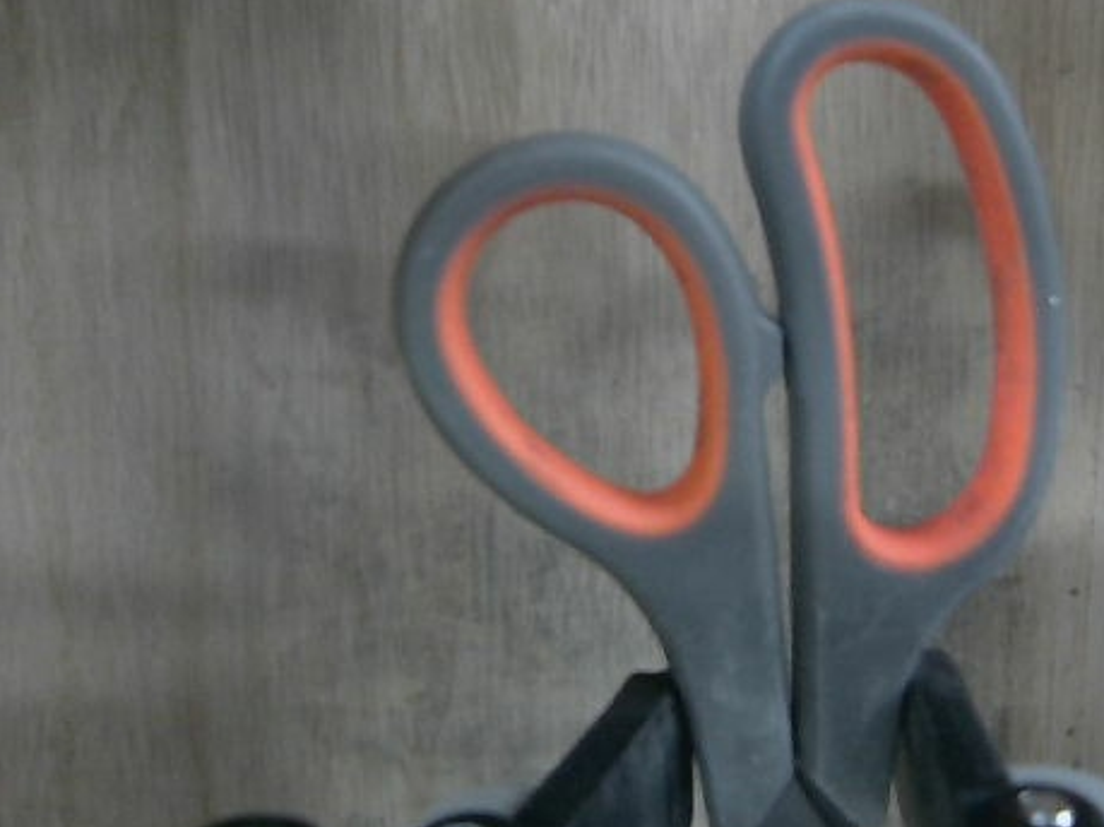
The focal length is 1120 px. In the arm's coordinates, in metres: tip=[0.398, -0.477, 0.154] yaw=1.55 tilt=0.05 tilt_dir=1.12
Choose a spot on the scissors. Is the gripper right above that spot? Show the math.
Scissors: at (794, 772)
Going straight down, the gripper lands at: (778, 723)
Offset right in the picture ≈ 0.000 m
Offset up in the picture ≈ 0.006 m (measured in the arm's xy plane; from this camera angle, the point appears below the landing spot)
Picture right, in the arm's axes = (cos(yaw), sin(yaw)) = (cos(1.55), sin(1.55)) = (0.021, 1.000)
Picture up, in the arm's axes = (-sin(yaw), cos(yaw)) = (-1.000, 0.021)
Move = offset right · picture right + offset up · picture up = 0.000 · (0.021, 1.000) + 0.006 · (-1.000, 0.021) = (-0.006, 0.000) m
New position = tip + move = (0.398, -0.477) + (-0.006, 0.000) = (0.392, -0.477) m
Length of the move = √((-0.006)² + 0.000²) = 0.006 m
Lined up (within 0.02 m)? 0.006 < 0.02, so yes
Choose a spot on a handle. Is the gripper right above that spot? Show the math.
Handle: at (874, 587)
Going straight down, the gripper lands at: (778, 723)
Offset right in the picture ≈ 0.009 m
Offset up in the picture ≈ 0.029 m
Picture right, in the arm's axes = (cos(yaw), sin(yaw)) = (cos(1.55), sin(1.55)) = (0.021, 1.000)
Picture up, in the arm's axes = (-sin(yaw), cos(yaw)) = (-1.000, 0.021)
Move = offset right · picture right + offset up · picture up = 0.009 · (0.021, 1.000) + 0.029 · (-1.000, 0.021) = (-0.029, 0.010) m
New position = tip + move = (0.398, -0.477) + (-0.029, 0.010) = (0.369, -0.467) m
Length of the move = √((-0.029)² + 0.010²) = 0.031 m
Lined up (within 0.02 m)? 0.031 ≥ 0.02, so no
